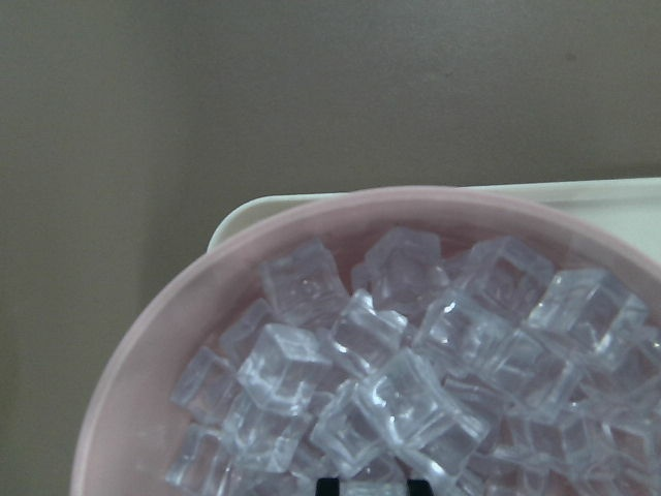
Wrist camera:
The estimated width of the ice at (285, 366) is 25 mm.
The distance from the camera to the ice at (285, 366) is 163 mm.
